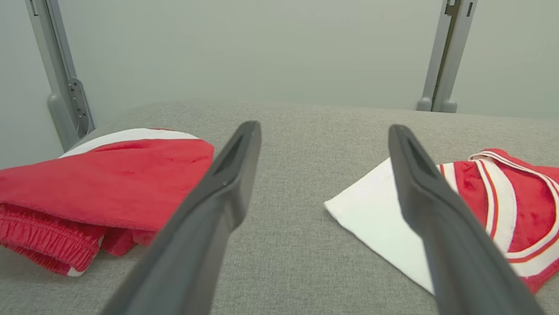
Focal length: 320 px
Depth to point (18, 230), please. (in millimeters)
238

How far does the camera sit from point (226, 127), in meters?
0.441

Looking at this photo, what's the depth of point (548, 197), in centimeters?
26.5

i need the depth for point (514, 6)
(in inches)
26.8

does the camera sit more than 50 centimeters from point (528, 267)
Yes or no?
no

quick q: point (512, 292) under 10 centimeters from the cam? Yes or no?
yes

